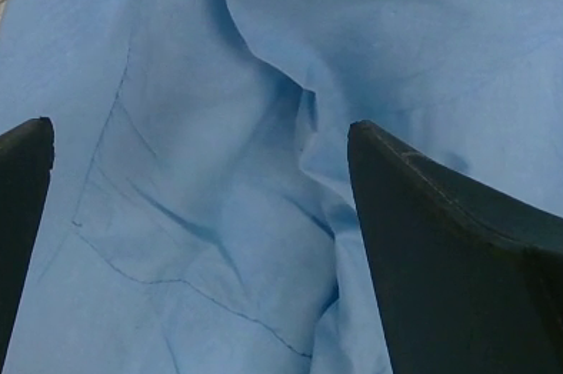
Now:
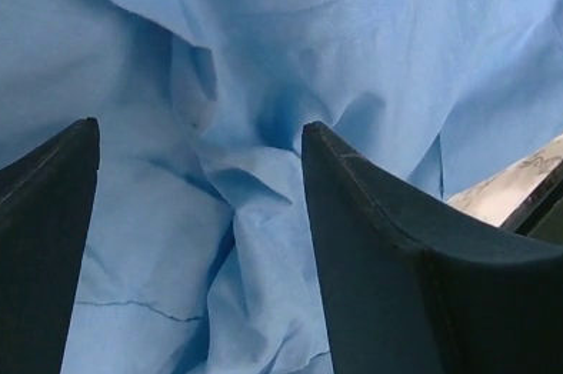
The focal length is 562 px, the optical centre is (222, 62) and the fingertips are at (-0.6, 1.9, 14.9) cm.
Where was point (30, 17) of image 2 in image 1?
[203, 60]
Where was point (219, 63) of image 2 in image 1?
[328, 109]
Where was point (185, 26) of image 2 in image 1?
[303, 78]
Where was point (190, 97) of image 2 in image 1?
[301, 129]
